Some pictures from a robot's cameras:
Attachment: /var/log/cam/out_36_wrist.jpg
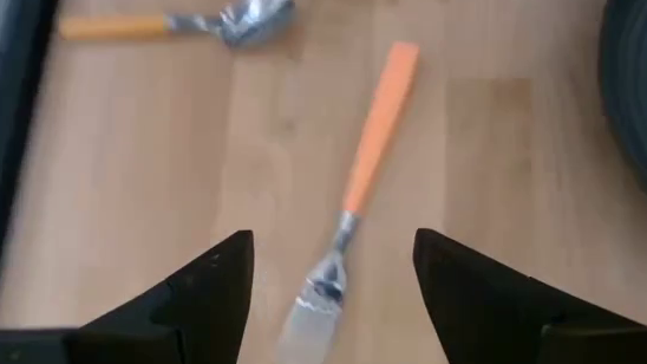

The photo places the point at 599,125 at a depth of 223 mm.
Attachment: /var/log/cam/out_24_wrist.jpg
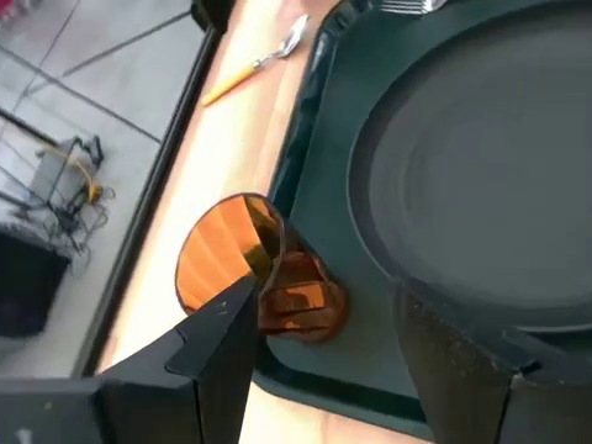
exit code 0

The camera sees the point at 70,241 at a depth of 2749 mm.
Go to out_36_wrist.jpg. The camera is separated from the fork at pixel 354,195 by 240 mm.
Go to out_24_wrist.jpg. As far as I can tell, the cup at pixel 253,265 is 306 mm from the camera.
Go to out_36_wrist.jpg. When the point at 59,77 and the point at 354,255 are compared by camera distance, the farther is the point at 59,77.
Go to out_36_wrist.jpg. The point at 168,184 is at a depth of 264 mm.
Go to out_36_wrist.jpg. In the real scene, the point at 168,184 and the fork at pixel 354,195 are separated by 131 mm, point to point.
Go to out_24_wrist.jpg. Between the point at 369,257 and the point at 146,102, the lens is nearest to the point at 369,257.
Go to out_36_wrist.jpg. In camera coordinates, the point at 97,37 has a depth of 296 mm.
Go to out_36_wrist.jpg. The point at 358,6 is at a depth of 264 mm.
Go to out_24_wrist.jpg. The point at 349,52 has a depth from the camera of 475 mm.
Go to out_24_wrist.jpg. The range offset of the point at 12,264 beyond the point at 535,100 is 2096 mm.
